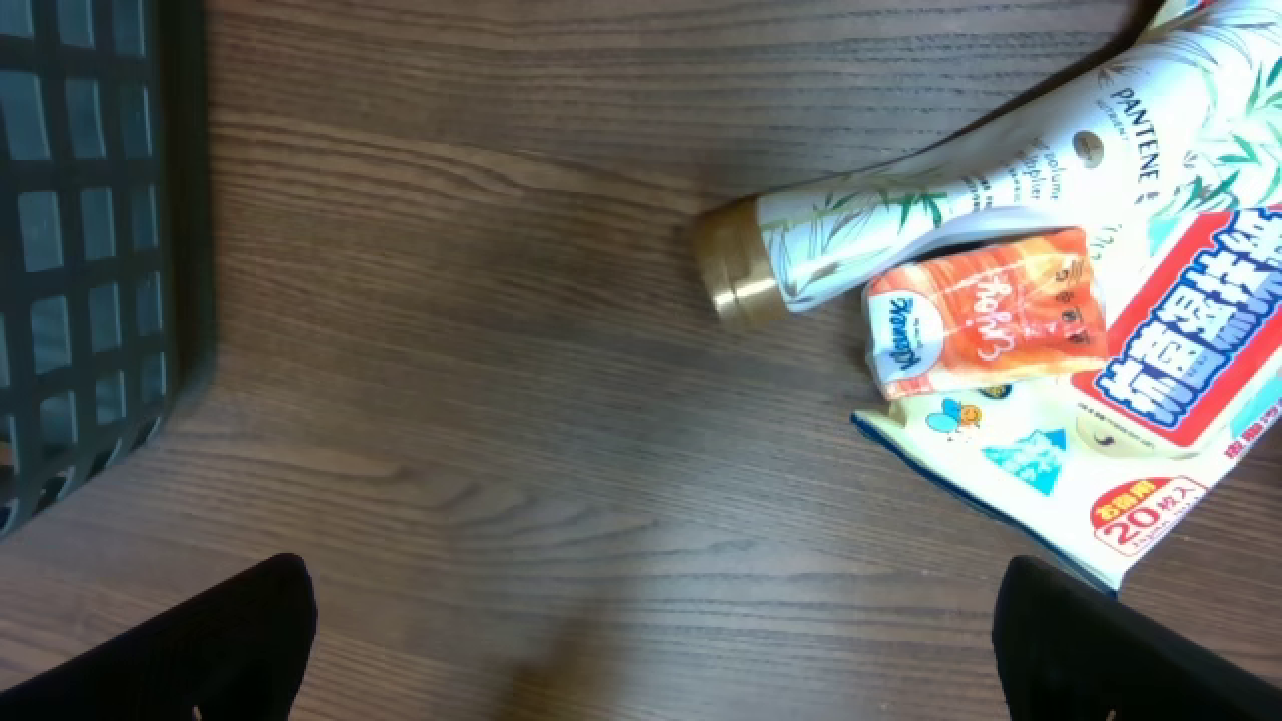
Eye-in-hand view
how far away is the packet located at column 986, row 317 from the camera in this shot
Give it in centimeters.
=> 23.3cm
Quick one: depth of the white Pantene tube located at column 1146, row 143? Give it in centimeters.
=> 19.8cm
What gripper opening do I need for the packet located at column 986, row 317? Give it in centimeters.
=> 4.8cm
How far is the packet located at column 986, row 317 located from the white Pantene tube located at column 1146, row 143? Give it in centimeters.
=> 7.0cm
